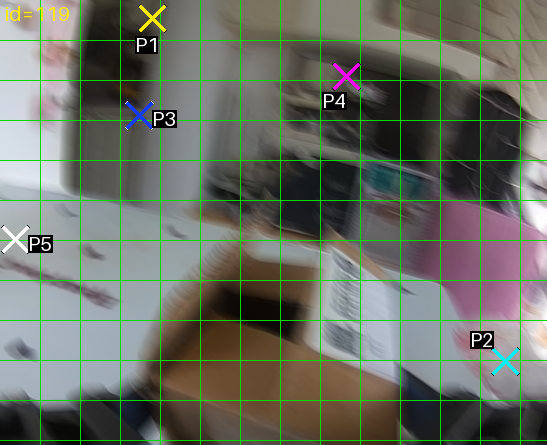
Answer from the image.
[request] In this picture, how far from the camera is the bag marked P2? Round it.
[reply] 0.2m.
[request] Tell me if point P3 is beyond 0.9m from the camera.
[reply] Yes.
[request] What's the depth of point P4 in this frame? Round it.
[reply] 2.2m.
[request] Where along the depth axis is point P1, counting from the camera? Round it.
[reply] 2.0m.
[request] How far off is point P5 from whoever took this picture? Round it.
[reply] 0.5m.
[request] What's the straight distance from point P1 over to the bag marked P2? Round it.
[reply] 2.5m.
